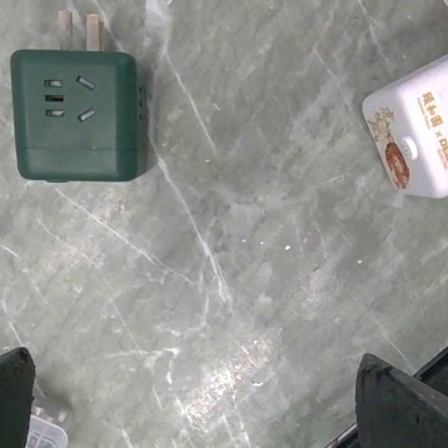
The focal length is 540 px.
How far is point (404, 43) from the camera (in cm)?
28.9
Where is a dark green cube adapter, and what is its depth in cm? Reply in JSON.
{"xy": [79, 98], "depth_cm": 24.2}
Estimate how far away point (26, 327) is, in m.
0.332
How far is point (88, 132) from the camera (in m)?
0.246
